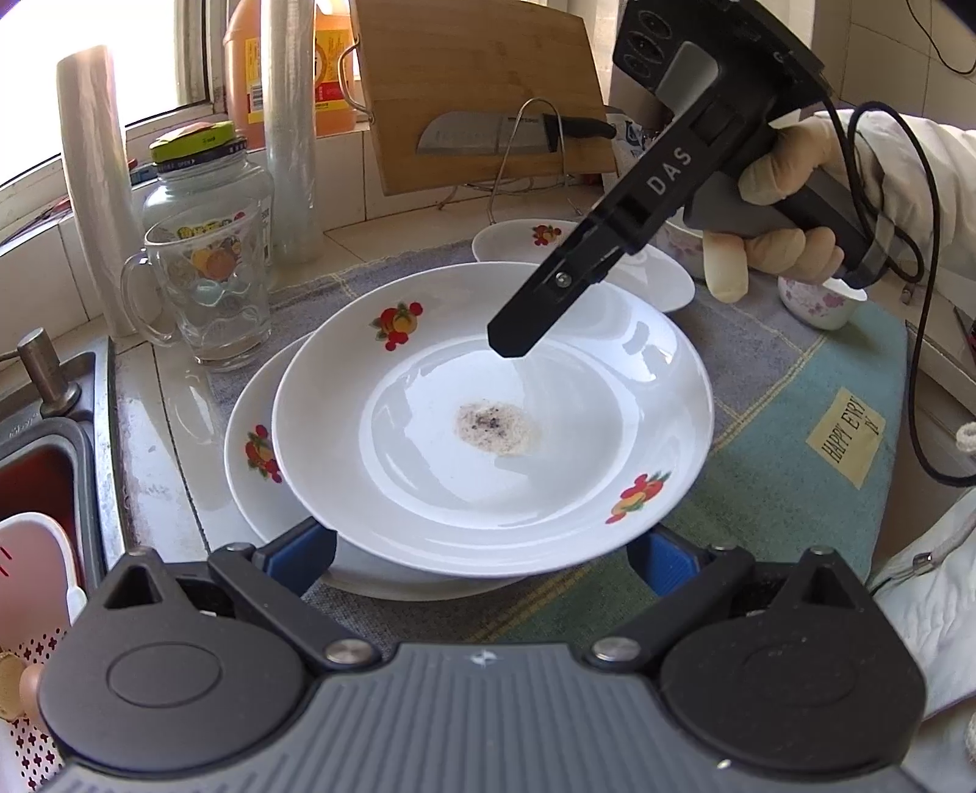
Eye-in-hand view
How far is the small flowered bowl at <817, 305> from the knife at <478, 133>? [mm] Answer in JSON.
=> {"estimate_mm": 385}
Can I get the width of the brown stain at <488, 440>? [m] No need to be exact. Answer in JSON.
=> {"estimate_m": 0.03}
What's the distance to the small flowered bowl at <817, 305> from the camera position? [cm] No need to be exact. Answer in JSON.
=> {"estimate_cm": 35}
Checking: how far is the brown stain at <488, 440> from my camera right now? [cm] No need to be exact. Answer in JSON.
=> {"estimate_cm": 19}
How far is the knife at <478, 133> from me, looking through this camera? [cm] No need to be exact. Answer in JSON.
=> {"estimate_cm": 41}
